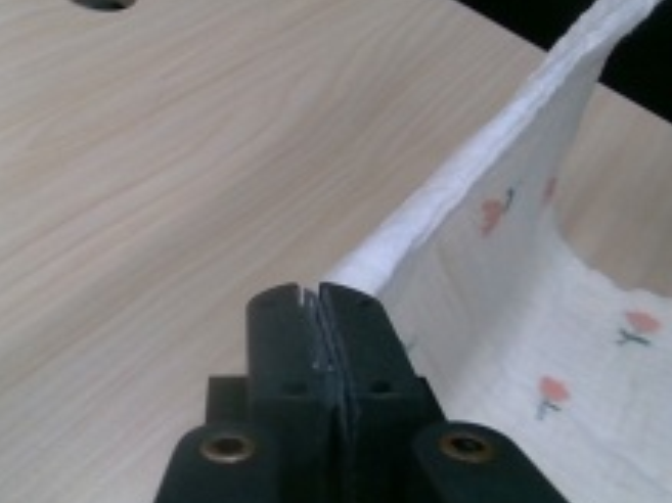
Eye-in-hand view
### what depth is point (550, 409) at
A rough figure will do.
I'd say 0.32 m.

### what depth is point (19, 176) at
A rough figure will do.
I'd say 0.31 m.

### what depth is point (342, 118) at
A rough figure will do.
I'd say 0.42 m.

